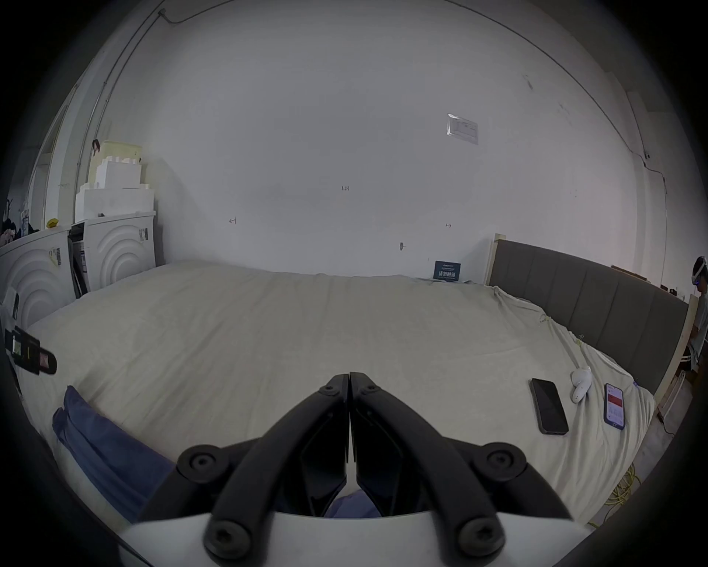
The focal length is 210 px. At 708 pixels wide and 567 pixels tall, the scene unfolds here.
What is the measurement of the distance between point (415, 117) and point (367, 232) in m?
0.753

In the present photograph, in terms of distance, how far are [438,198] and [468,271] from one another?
1.611ft

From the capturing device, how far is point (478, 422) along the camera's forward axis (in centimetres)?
26.8

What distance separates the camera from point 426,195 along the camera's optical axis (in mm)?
1065

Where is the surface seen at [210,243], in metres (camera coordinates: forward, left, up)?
(1.078, 0.879, 0.251)

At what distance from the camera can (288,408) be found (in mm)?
284

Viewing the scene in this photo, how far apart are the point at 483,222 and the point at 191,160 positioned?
1.892 metres

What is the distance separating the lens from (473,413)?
0.288m

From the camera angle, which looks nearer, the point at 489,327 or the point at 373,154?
the point at 489,327

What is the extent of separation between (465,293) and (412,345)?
57.4cm

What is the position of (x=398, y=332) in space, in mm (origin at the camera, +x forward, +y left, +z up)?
(545, -118, -130)

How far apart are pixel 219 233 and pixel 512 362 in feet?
4.798

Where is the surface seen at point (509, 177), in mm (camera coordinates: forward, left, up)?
(1028, -1035, 710)

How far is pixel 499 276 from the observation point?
39.54 inches

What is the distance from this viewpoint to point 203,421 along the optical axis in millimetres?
218

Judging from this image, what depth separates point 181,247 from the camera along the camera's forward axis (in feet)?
3.510

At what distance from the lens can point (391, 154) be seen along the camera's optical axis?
0.991 m

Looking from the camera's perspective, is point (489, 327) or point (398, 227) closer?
point (489, 327)

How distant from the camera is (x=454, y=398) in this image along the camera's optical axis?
1.069 ft

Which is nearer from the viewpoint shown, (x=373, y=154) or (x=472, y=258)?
(x=373, y=154)

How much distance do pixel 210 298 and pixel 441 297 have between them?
886 millimetres

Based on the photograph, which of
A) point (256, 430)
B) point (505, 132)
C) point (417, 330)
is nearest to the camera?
point (256, 430)

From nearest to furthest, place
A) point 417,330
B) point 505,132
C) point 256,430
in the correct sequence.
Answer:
1. point 256,430
2. point 417,330
3. point 505,132
